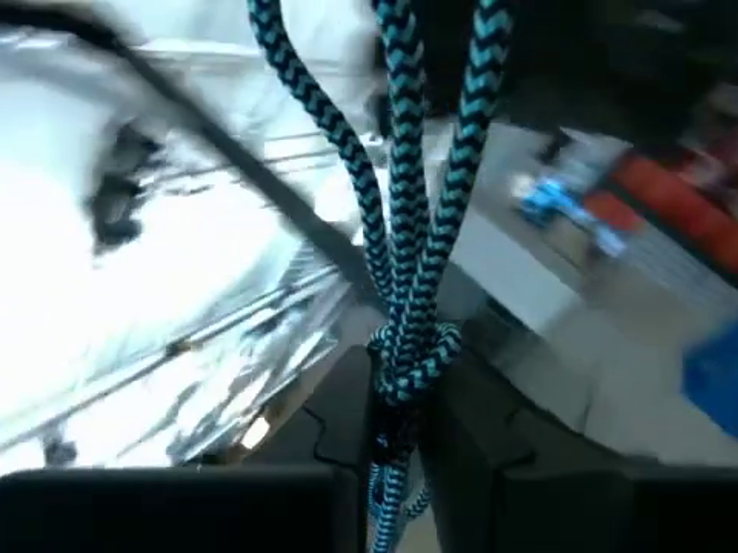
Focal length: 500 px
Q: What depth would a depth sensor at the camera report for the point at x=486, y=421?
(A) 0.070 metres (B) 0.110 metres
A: A
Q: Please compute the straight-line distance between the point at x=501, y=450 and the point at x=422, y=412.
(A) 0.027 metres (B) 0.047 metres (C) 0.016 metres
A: A
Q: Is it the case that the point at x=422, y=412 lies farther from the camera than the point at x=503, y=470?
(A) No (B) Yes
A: B
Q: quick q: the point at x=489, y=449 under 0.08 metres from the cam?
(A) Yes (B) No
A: A
